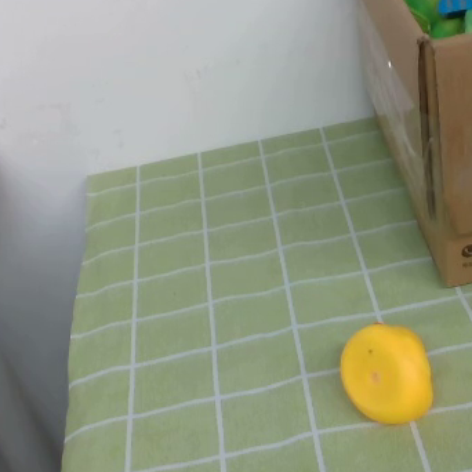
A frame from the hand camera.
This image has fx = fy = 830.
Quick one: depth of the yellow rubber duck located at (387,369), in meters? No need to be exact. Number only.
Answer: 0.42
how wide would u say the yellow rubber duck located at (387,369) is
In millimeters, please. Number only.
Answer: 47
